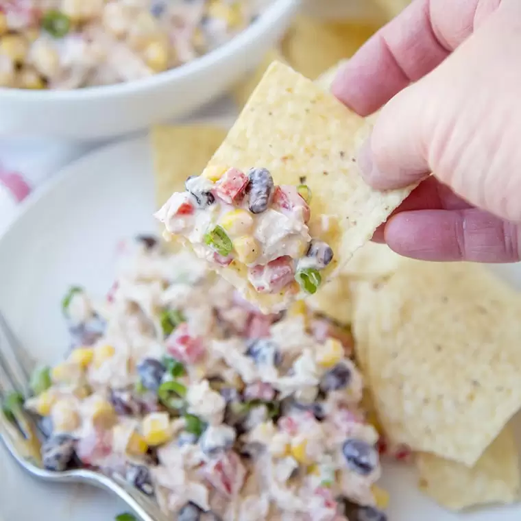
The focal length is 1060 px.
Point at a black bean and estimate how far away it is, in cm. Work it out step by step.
Location: (260, 189)
Edge pixels: (258, 212), (261, 168)
Span in pixels = √((261 - 258)² + (212 - 168)²) = 44 px
Actual span ≈ 1.1 cm
Distance = focal length × actual span / span in pixels = 1060 × 1.1 / 44 = 26.5 cm
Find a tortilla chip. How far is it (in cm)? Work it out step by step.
Location: (309, 159)
Edge pixels: (274, 64), (340, 264)
Span in pixels = √((340 - 274)² + (264 - 64)²) = 211 px
Actual span ≈ 5.7 cm
Distance = focal length × actual span / span in pixels = 1060 × 5.7 / 211 = 28.6 cm
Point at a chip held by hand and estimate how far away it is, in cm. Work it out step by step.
Location: (282, 193)
Edge pixels: (236, 288), (329, 94)
Span in pixels = √((329 - 236)² + (288 - 94)²) = 215 px
Actual span ≈ 5.6 cm
Distance = focal length × actual span / span in pixels = 1060 × 5.6 / 215 = 27.6 cm
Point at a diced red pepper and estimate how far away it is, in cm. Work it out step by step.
Location: (225, 473)
Edge pixels: (219, 456), (234, 495)
Span in pixels = √((234 - 219)² + (495 - 456)²) = 42 px
Actual span ≈ 1.2 cm
Distance = focal length × actual span / span in pixels = 1060 × 1.2 / 42 = 30.3 cm
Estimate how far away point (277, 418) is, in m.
0.32
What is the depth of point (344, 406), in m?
0.32
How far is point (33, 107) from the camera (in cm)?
34.8
